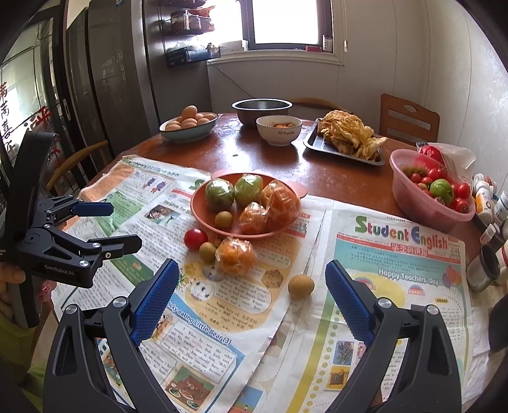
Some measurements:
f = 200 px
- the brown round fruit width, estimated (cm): 2.7
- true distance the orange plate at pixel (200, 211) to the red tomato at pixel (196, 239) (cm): 5.4
